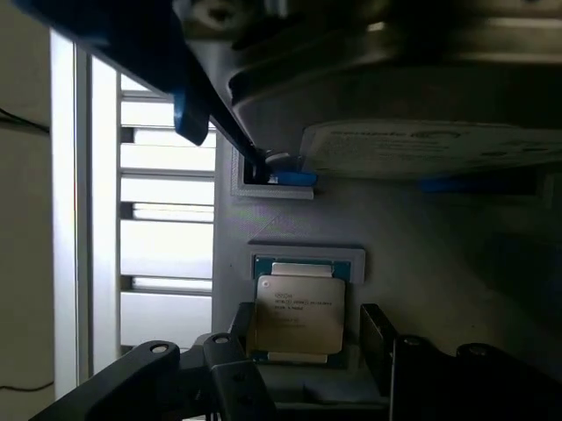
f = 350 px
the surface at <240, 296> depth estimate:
173 millimetres
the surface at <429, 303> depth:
173 millimetres
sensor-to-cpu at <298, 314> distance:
159 millimetres
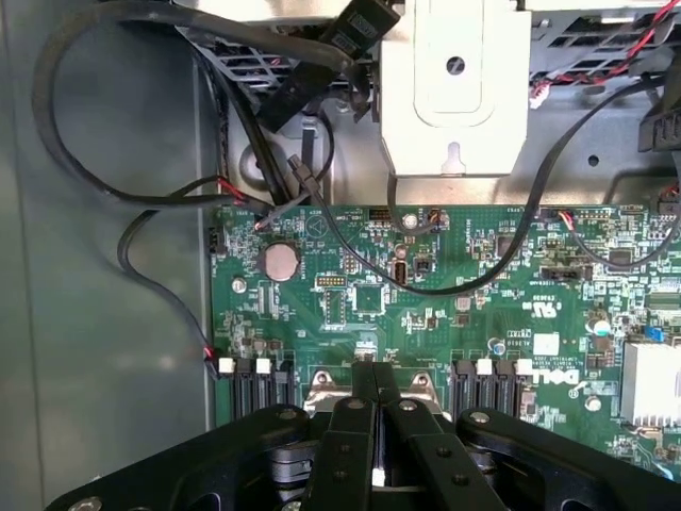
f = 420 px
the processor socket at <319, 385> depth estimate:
238 millimetres
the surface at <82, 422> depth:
135 millimetres
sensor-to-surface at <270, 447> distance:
95 millimetres
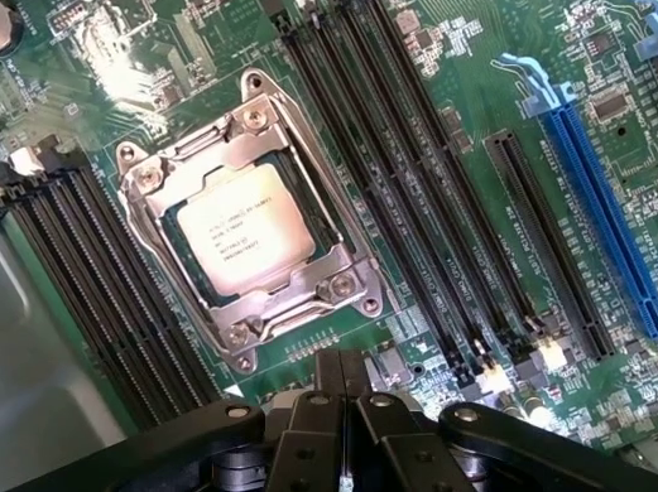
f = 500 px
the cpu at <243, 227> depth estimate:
184 millimetres
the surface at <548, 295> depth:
192 millimetres
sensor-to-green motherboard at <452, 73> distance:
178 millimetres
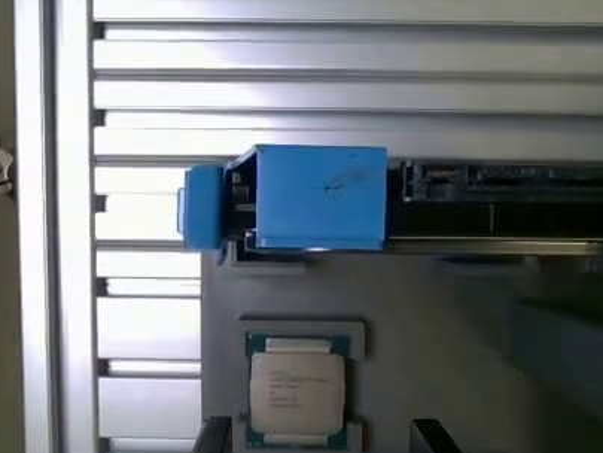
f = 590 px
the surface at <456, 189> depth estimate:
122 millimetres
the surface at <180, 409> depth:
272 millimetres
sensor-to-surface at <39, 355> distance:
267 millimetres
